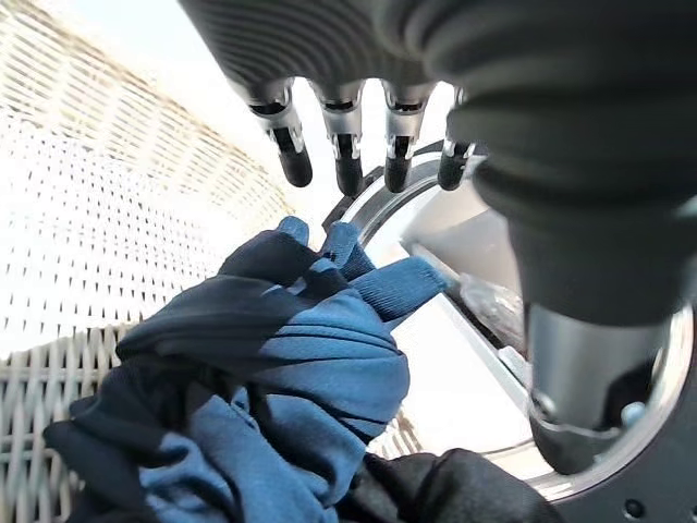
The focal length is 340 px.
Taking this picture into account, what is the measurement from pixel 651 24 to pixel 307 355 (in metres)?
0.127

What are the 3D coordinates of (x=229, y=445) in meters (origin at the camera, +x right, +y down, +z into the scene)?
(-0.044, 0.057, 0.119)

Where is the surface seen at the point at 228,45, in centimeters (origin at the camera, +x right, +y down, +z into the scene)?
(-2.7, -5.0, 7.3)

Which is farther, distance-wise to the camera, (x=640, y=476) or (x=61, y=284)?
(x=640, y=476)

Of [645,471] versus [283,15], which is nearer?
[283,15]

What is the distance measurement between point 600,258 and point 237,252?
152 millimetres

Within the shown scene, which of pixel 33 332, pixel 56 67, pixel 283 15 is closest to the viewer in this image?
pixel 283 15

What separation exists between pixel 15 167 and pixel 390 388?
0.758ft

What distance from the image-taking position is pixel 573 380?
8.9cm

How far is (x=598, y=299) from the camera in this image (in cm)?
6.7

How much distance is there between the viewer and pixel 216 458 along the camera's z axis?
11.5cm

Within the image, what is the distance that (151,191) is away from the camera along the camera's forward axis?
0.257m

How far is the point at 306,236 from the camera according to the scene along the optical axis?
198 millimetres

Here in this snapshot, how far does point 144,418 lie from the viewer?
0.405ft

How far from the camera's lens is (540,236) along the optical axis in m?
0.063

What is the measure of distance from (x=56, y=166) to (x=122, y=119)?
0.180ft

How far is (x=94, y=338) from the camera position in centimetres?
15.7

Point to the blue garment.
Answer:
(284, 372)
